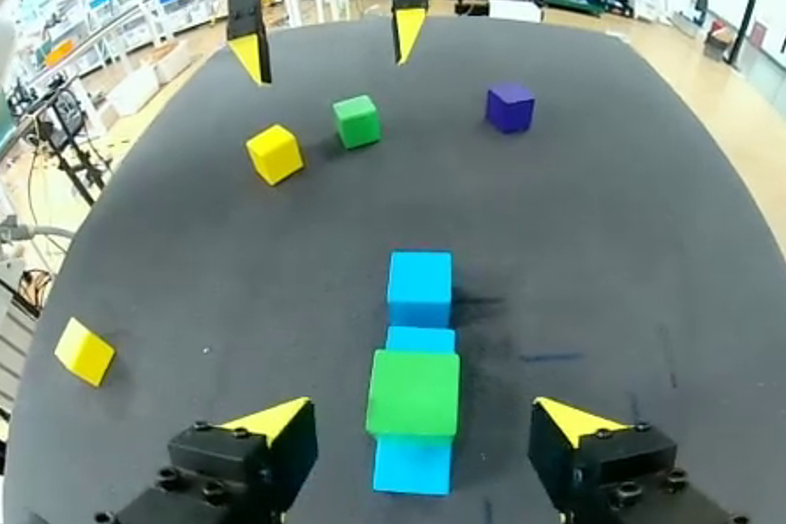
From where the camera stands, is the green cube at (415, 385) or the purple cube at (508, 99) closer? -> the green cube
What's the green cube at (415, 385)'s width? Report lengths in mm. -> 30 millimeters
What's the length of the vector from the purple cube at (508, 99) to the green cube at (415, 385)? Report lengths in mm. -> 246 millimeters
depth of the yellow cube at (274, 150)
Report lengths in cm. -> 24.6 centimeters
